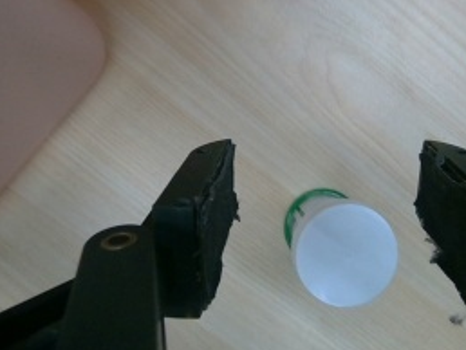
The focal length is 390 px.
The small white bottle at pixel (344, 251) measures 3.8 cm across.
